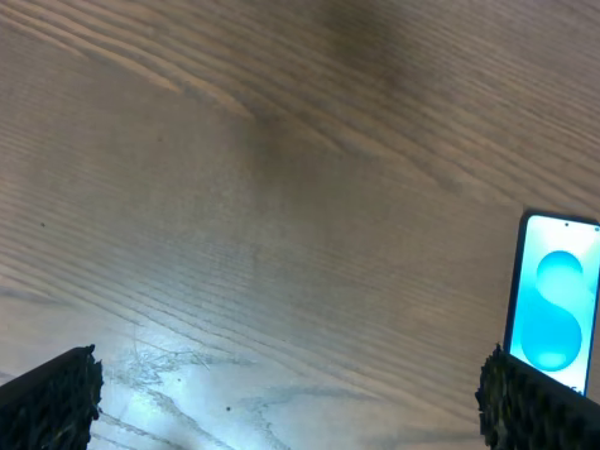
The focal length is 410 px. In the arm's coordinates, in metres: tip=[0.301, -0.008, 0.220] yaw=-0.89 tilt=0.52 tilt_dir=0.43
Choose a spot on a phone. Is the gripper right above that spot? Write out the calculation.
Phone: at (561, 240)
Where the gripper would land: (250, 284)
Gap right in the image: about 0.260 m
Gap up in the image: about 0.037 m
Image right, in the arm's axes = (cos(yaw), sin(yaw)) = (cos(-0.89), sin(-0.89)) = (0.629, -0.777)
Image up, in the arm's axes = (-sin(yaw), cos(yaw)) = (0.777, 0.629)
Move = gap right * image right + gap up * image up = 0.260 * (0.629, -0.777) + 0.037 * (0.777, 0.629) = (0.192, -0.179) m
New position = tip + move = (0.301, -0.008) + (0.192, -0.179) = (0.493, -0.187) m
Length of the move = sqrt(0.192^2 + (-0.179)^2) = 0.262 m
Lined up (within 0.02 m)? 0.262 >= 0.02, so no
